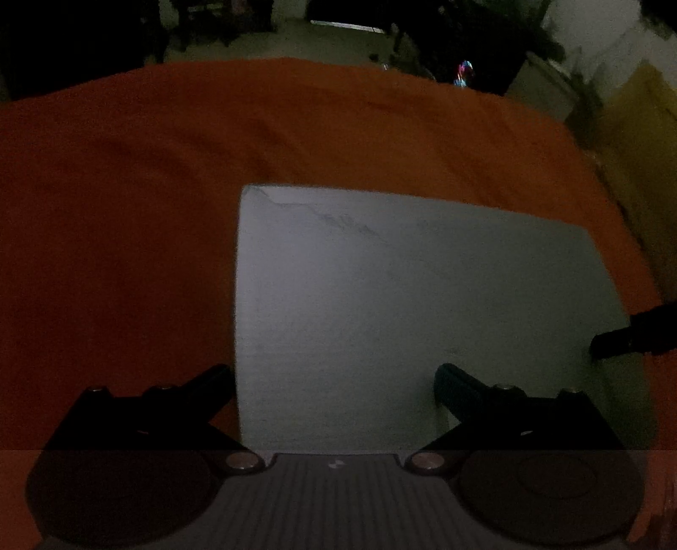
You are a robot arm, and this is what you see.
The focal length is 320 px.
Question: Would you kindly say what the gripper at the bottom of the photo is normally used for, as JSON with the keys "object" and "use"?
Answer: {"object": "gripper", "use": "grasping and holding objects"}

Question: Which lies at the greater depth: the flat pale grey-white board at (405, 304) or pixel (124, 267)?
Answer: Pixel (124, 267)

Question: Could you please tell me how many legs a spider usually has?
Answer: Eight legs.

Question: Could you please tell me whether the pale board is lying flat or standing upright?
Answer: The pale board is lying flat.

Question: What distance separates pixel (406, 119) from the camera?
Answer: 48.9 cm

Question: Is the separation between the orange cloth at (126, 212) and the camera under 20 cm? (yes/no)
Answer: No

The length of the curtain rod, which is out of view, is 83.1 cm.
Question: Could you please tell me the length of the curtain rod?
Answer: It is 83.1 cm.

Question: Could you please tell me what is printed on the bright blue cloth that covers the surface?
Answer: The cloth covering the surface is actually orange rather than blue, and no printing can be made out on it.

